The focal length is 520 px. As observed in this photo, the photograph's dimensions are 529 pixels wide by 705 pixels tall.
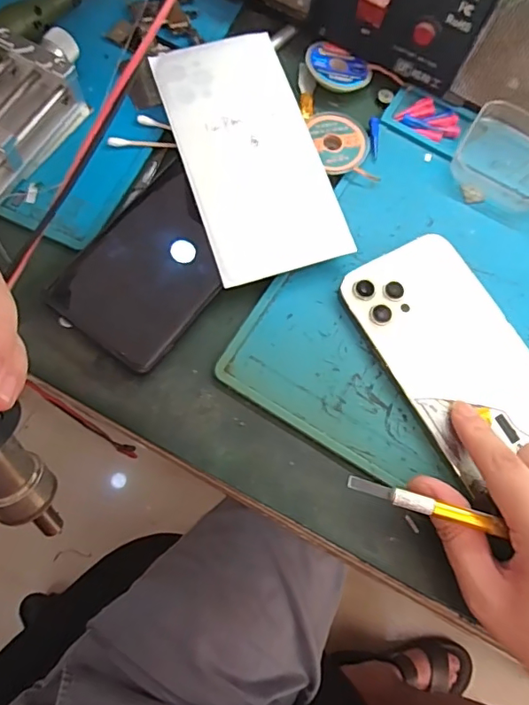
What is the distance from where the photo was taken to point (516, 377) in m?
0.298

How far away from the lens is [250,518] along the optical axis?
456mm

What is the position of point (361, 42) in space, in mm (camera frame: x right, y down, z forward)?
(64, -207, 350)

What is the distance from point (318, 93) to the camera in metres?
0.355

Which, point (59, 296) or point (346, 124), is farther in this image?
point (346, 124)

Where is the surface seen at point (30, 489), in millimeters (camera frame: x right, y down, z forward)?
(-96, 56, 208)

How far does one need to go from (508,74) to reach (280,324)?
0.710 ft

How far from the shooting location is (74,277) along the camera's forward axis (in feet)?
0.967

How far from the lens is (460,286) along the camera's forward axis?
31.0 centimetres

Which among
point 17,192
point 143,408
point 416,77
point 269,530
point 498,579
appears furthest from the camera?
point 269,530

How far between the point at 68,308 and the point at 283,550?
0.287 metres

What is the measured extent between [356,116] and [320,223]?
9.4cm

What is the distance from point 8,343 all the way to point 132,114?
22.1cm

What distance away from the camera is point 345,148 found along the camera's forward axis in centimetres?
33.3

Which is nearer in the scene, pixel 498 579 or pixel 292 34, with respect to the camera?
pixel 498 579

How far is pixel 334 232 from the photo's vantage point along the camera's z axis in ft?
1.015

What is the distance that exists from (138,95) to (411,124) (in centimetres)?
18.1

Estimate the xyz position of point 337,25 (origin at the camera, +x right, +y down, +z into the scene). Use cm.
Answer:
(4.7, -21.7, 34.8)

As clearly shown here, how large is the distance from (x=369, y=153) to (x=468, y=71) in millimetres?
81

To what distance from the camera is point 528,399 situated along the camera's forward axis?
0.295 meters

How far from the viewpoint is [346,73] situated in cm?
34.7

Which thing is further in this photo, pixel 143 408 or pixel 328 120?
pixel 328 120

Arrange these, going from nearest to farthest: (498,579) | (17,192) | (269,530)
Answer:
(498,579)
(17,192)
(269,530)
